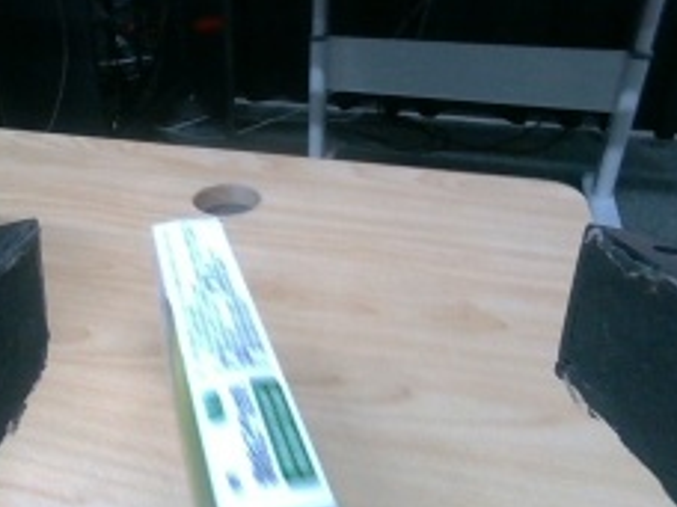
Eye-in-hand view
Relative to the camera, pixel (x=467, y=167) sits at a depth of 6.0 ft.
The z-distance from the camera to pixel (x=173, y=96) is 6.7 ft.
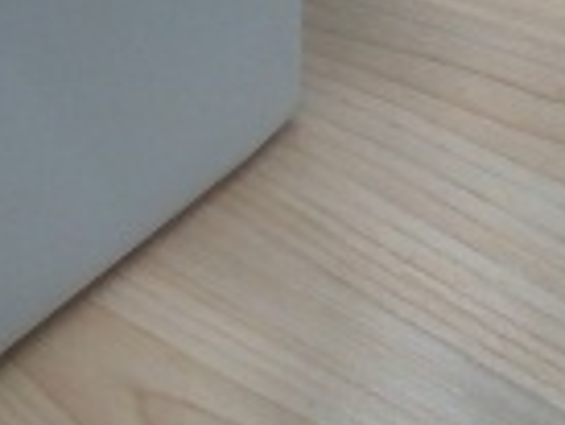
Relative to the camera, pixel (x=241, y=406) sits at a depth of 0.5 ft.
The z-distance from the camera to pixel (x=422, y=72) is 0.8 ft.
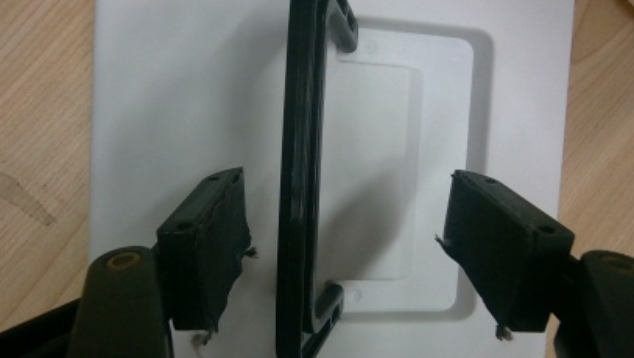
Relative to the camera, the lid at (x=179, y=89) sits at a depth of 0.4 ft.
The z-distance from the camera to pixel (x=429, y=184) is 0.4 ft.
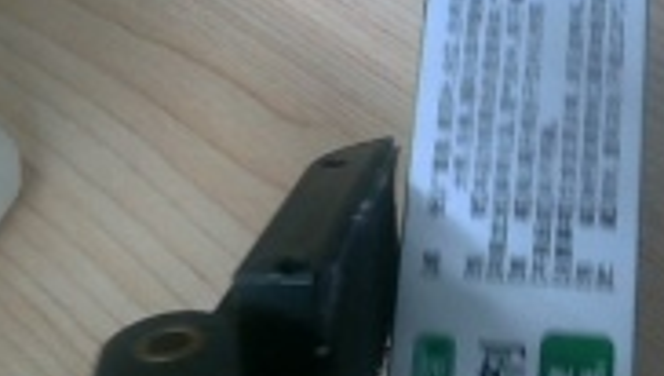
Relative to the camera, the carton at (x=530, y=151) sits at a depth of 0.3 ft.
The z-distance from the camera to pixel (x=560, y=370) is 0.3 ft.
